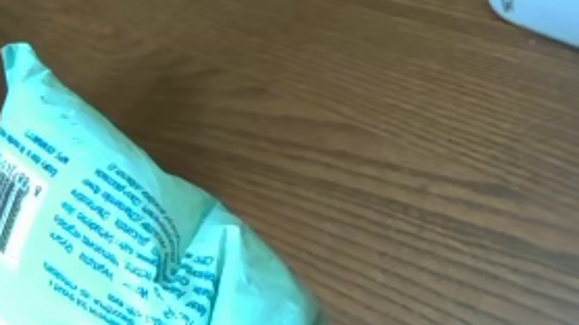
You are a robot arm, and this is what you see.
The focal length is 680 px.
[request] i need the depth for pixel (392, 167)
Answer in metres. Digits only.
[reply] 0.402
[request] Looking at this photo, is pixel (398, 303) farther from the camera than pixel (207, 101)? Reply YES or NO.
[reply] NO
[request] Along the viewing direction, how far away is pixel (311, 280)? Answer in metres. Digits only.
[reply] 0.388
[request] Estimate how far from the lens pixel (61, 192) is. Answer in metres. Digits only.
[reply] 0.110
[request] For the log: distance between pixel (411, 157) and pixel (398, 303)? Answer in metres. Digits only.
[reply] 0.087
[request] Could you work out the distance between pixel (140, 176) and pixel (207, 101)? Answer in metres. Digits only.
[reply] 0.382
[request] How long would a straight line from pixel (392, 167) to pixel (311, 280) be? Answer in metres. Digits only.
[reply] 0.081
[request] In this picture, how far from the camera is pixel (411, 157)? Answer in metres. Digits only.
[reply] 0.400
